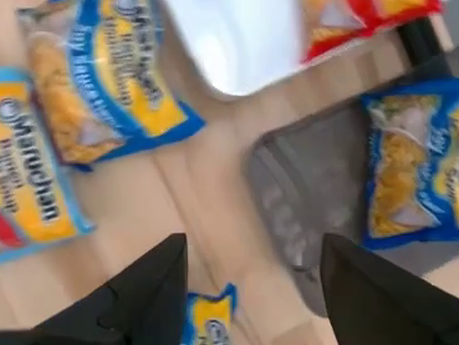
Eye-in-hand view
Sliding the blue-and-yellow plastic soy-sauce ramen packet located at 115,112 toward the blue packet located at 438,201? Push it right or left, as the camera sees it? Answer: Right.
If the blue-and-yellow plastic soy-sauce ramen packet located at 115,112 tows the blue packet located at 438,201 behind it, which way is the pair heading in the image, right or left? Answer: Left.
